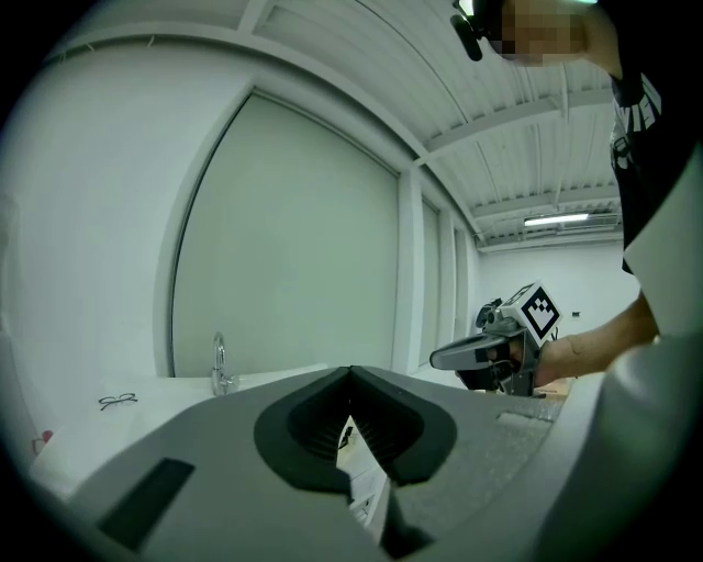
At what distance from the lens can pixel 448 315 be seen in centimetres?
210.0

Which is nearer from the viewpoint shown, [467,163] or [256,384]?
[256,384]

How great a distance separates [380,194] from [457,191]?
1.425m

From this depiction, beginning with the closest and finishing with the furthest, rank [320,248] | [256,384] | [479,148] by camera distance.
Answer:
[256,384]
[320,248]
[479,148]

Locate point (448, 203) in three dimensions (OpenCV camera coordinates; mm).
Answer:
(1508, -1234, 2212)

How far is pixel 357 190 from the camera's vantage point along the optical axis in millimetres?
1269

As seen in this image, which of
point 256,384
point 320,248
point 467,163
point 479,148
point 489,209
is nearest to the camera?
point 256,384

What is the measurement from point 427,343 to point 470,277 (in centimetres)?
179.4

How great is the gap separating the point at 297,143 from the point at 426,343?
7.978 ft

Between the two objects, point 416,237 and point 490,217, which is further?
point 490,217

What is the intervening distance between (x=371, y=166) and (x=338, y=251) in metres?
1.015

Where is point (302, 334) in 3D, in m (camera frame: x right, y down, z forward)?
(-0.284, 0.299, 0.923)

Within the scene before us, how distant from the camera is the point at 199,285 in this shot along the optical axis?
0.597 metres

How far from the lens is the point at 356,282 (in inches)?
47.92

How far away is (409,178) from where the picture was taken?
5.182ft

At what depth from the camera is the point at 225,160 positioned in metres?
0.643

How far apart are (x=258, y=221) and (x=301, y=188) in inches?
14.36

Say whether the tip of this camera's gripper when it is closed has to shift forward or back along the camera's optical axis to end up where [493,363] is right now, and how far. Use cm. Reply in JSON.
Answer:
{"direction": "forward", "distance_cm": 7.1}

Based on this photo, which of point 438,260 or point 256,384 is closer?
point 256,384

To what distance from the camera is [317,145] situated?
40.41 inches

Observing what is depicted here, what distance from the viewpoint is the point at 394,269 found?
154.1 centimetres

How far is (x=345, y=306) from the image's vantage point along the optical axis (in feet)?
3.737

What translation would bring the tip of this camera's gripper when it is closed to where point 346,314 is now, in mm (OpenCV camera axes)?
(-41, 167, 1034)

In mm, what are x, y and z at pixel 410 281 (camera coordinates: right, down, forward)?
(540, -13, 1470)

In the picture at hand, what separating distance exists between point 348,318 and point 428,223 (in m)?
1.823

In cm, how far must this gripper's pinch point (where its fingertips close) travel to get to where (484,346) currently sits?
19.2

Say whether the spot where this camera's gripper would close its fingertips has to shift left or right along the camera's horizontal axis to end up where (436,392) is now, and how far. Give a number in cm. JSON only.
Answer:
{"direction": "right", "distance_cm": 3.2}
